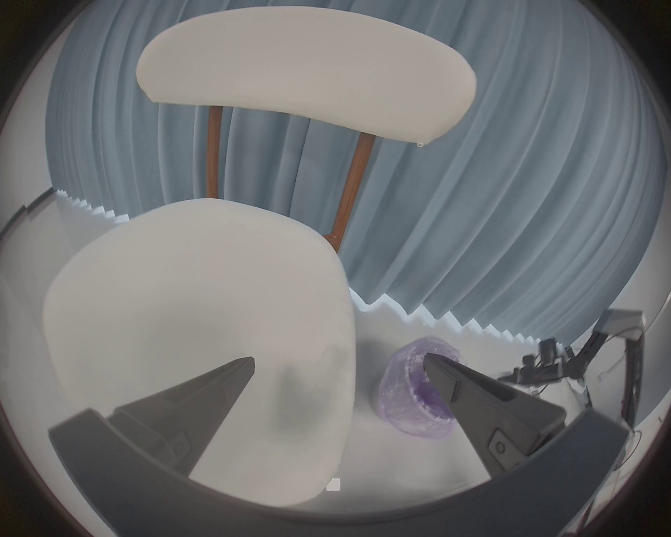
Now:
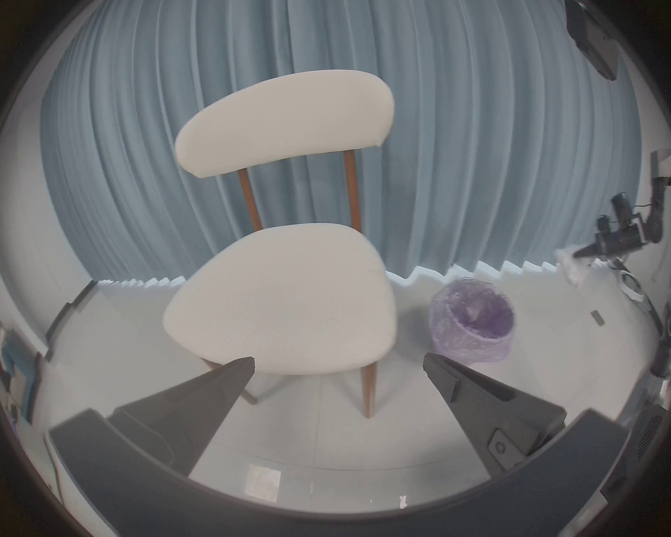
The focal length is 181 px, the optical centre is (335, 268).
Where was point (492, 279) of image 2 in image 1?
[452, 333]
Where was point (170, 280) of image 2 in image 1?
[116, 215]
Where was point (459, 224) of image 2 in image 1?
[446, 271]
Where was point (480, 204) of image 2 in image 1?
[474, 258]
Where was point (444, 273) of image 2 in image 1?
[409, 311]
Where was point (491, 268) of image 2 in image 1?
[456, 321]
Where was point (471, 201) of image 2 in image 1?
[467, 252]
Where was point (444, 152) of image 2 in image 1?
[466, 191]
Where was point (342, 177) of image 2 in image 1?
[342, 168]
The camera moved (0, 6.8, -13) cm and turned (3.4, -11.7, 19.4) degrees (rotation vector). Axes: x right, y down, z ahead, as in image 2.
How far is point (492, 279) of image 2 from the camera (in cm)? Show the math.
Match in image 1: (452, 333)
Lens distortion: too large to triangulate
Estimated depth ≈ 81.4 cm
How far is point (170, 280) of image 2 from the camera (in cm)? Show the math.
Match in image 1: (116, 215)
Lens distortion: too large to triangulate
Estimated depth ≈ 99.4 cm
